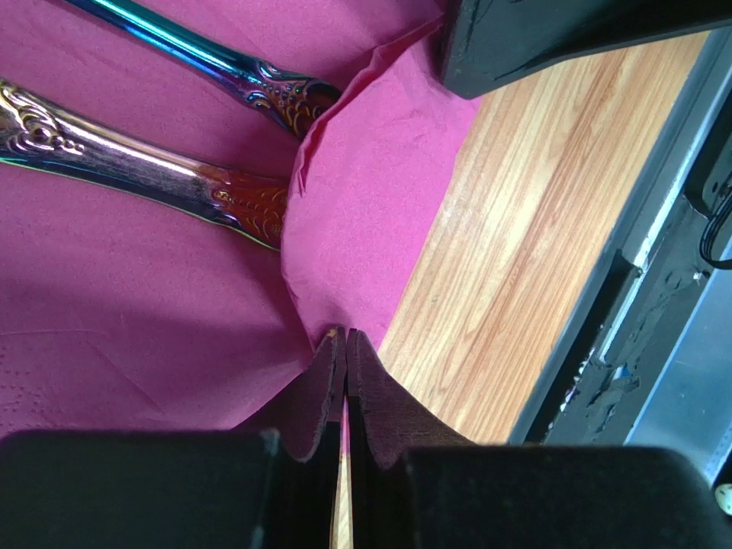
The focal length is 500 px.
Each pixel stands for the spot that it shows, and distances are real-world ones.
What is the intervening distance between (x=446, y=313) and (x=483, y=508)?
6.17 inches

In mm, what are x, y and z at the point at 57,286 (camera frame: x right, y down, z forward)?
(-62, 2, 97)

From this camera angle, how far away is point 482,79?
4.82 inches

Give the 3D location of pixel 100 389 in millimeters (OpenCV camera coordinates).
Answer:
(-60, 26, 109)

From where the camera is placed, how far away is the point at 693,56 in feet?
0.775

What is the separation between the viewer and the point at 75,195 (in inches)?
3.70

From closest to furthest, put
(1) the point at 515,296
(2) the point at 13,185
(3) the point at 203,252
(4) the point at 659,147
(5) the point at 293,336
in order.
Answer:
1. (2) the point at 13,185
2. (3) the point at 203,252
3. (5) the point at 293,336
4. (1) the point at 515,296
5. (4) the point at 659,147

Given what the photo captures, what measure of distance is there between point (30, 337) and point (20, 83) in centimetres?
4.9

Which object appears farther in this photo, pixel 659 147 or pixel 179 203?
pixel 659 147

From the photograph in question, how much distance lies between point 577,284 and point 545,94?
10.3cm

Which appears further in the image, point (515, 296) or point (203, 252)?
point (515, 296)

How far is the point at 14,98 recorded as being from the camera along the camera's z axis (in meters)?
0.083

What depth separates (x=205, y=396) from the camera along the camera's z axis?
0.127 meters

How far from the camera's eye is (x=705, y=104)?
0.262 m

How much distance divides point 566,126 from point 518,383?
0.119m

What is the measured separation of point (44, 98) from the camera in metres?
0.086

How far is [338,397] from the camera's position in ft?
0.309
